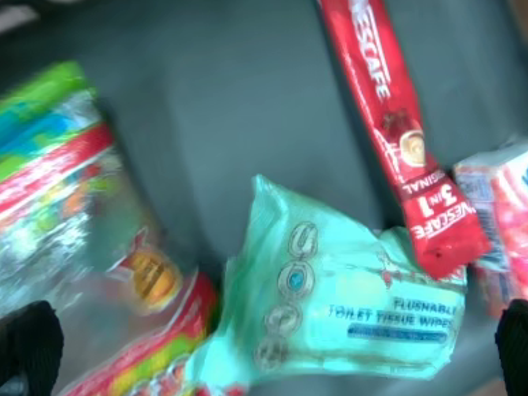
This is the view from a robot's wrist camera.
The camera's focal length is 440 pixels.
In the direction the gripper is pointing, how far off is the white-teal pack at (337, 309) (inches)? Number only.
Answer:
2.3
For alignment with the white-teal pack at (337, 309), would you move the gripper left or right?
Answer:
right
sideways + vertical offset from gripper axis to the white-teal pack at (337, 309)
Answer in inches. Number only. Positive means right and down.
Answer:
(0.9, 2.0)
